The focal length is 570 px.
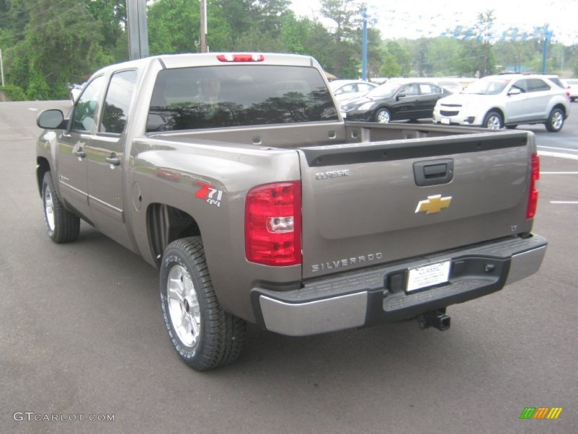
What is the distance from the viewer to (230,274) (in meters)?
2.99

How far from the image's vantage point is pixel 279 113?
4.72 m

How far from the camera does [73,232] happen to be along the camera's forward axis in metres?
6.29

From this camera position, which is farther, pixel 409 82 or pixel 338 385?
pixel 409 82

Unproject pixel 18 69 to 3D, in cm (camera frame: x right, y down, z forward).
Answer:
(-2998, -1629, 6362)

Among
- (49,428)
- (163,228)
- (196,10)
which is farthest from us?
(196,10)

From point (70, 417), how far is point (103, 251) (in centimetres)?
323

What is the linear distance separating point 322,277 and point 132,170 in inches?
68.6

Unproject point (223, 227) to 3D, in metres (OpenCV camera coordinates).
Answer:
(-0.34, 0.05, 2.97)

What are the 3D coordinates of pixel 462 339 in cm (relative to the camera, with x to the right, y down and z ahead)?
(119, 84, 395)

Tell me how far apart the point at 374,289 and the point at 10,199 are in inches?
308

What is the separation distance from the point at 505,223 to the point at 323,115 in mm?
2040

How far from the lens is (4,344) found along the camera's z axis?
3.90 meters

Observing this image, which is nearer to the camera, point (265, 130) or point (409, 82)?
point (265, 130)

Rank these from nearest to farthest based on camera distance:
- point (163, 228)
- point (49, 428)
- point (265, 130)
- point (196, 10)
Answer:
point (49, 428) → point (163, 228) → point (265, 130) → point (196, 10)

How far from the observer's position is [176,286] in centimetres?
368

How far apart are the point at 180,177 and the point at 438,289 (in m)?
1.61

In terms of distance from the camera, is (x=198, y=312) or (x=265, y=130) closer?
(x=198, y=312)

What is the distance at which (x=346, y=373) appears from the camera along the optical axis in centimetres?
351

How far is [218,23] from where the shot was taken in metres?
67.9

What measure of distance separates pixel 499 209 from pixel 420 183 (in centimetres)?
70

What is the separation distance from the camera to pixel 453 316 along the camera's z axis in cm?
436

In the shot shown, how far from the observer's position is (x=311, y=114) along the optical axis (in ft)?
16.3
